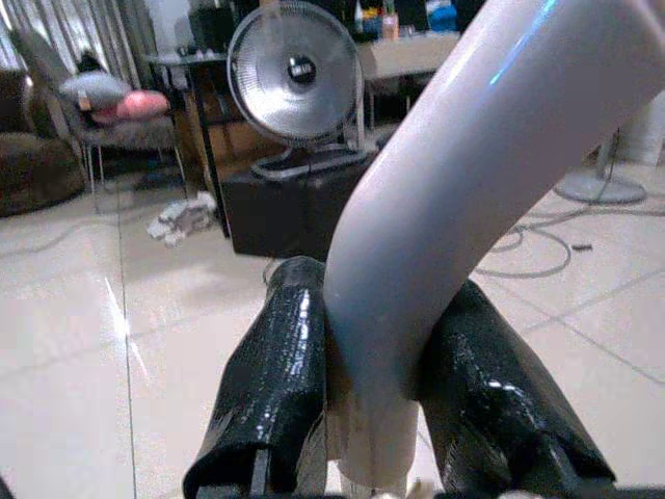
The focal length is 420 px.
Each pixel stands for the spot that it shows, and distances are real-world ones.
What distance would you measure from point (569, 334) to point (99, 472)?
1.064 metres

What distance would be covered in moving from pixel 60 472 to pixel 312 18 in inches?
51.40

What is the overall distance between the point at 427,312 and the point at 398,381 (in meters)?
0.016

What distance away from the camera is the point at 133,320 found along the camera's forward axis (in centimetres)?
121.9

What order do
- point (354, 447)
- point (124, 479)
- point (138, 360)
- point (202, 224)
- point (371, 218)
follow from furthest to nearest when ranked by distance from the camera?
1. point (202, 224)
2. point (138, 360)
3. point (124, 479)
4. point (354, 447)
5. point (371, 218)

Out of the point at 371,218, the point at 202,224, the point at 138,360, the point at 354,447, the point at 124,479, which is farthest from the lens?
the point at 202,224

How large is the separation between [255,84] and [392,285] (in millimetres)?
1302

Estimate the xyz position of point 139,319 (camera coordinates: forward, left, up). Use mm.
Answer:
(1222, 556, -216)

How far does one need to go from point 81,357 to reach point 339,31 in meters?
1.190

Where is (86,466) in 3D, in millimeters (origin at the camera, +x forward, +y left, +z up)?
(826, 479, -433)

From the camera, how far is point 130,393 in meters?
0.975

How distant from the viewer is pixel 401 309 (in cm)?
6.4

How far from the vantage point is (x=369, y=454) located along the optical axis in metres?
0.085

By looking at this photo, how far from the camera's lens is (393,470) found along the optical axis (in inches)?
3.63

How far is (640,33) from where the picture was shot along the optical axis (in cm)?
8.3

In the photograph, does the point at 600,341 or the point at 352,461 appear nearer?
the point at 352,461

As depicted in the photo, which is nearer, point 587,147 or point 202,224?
point 587,147

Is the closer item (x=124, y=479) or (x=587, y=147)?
(x=587, y=147)

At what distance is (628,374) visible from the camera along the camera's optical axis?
0.896 meters

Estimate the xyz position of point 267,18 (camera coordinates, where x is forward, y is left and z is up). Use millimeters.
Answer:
(1237, 188, 667)

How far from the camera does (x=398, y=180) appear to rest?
0.203ft

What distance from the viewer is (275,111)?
1287 mm
